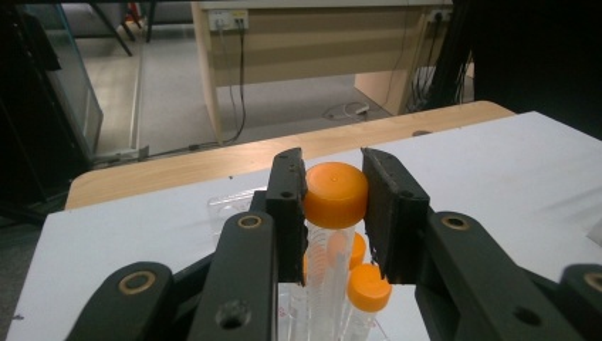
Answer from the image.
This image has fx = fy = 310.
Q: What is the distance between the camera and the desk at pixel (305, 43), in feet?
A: 5.0 ft
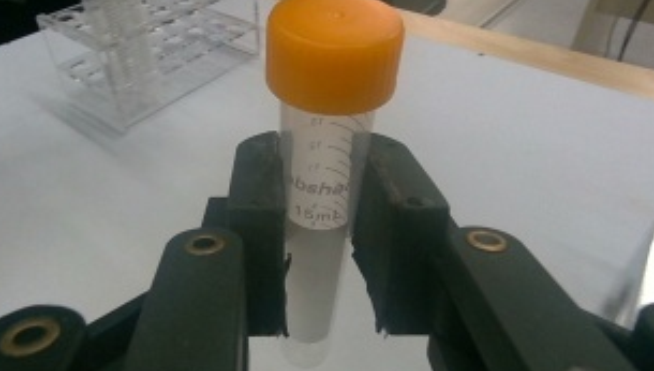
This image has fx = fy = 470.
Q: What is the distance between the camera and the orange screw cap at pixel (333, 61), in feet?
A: 0.2 ft
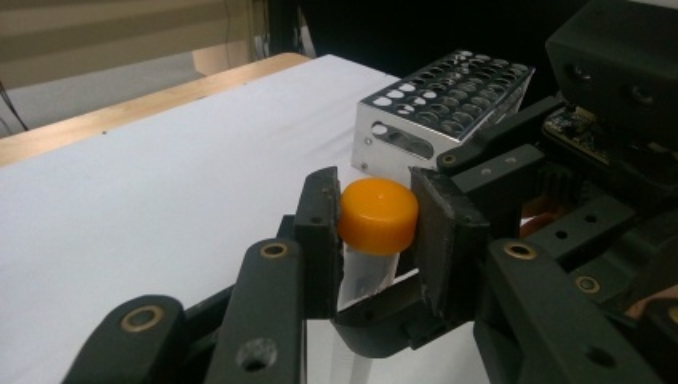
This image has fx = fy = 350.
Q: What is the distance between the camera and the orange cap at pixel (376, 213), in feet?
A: 0.3 ft
